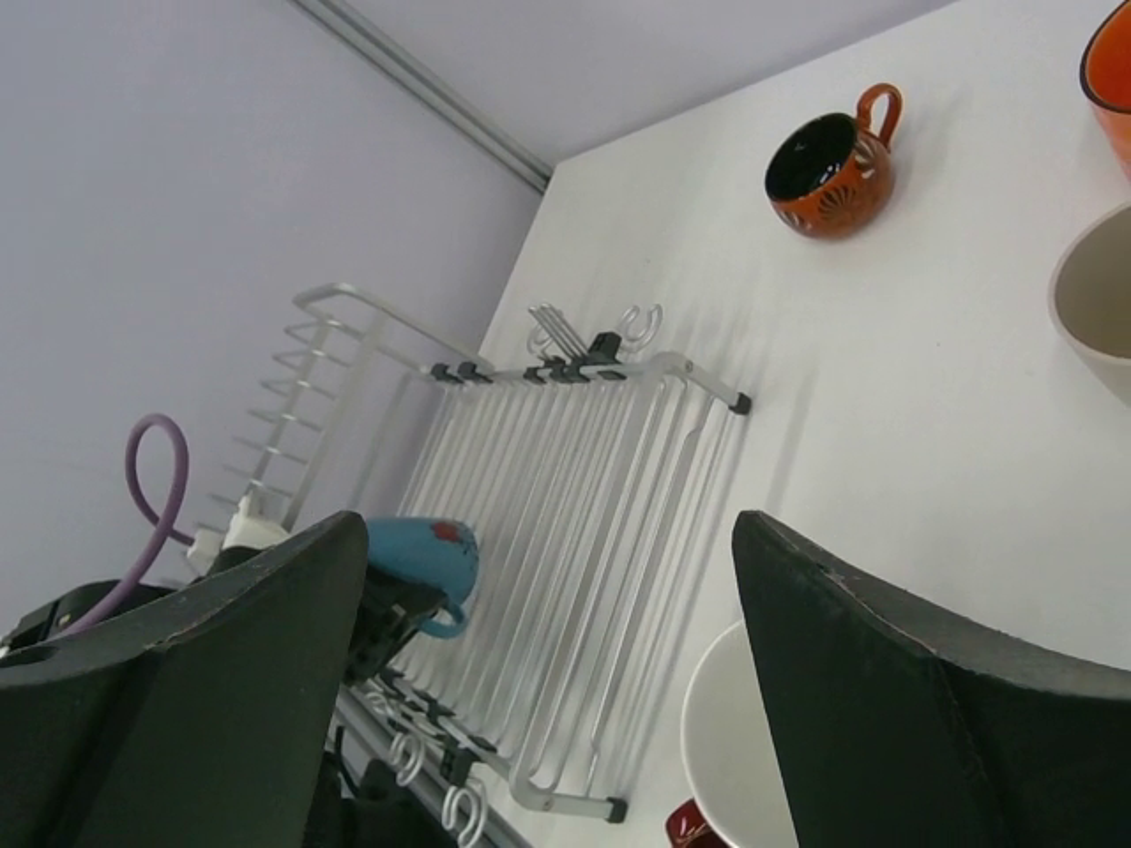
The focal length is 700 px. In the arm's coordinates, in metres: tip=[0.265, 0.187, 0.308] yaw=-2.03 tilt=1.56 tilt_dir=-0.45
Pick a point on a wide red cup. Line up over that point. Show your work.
Wide red cup: at (1105, 66)
Spot straight below the gripper: (1019, 760)
Gap right in the image ≈ 0.172 m
Gap up in the image ≈ 0.267 m
Image right, in the arm's axes = (cos(yaw), sin(yaw)) = (cos(-2.03), sin(-2.03)) = (-0.443, -0.896)
Image up, in the arm's axes = (-sin(yaw), cos(yaw)) = (0.896, -0.443)
Move = gap right × image right + gap up × image up = 0.172 × (-0.443, -0.896) + 0.267 × (0.896, -0.443) = (0.163, -0.272) m
New position = tip + move = (0.265, 0.187) + (0.163, -0.272) = (0.428, -0.085) m
Length of the move = √(0.163² + (-0.272)²) = 0.317 m
Lined up to begin with (within 0.02 m)? 0.317 ≥ 0.02, so no
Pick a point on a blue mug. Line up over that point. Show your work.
Blue mug: at (442, 560)
Spot straight below the gripper: (1019, 760)
Gap right in the image ≈ -0.290 m
Gap up in the image ≈ 0.165 m
Image right, in the arm's axes = (cos(yaw), sin(yaw)) = (cos(-2.03), sin(-2.03)) = (-0.443, -0.896)
Image up, in the arm's axes = (-sin(yaw), cos(yaw)) = (0.896, -0.443)
Move = gap right × image right + gap up × image up = -0.290 × (-0.443, -0.896) + 0.165 × (0.896, -0.443) = (0.276, 0.187) m
New position = tip + move = (0.265, 0.187) + (0.276, 0.187) = (0.541, 0.374) m
Length of the move = √(0.276² + 0.187²) = 0.333 m
Lined up to begin with (within 0.02 m)? 0.333 ≥ 0.02, so no
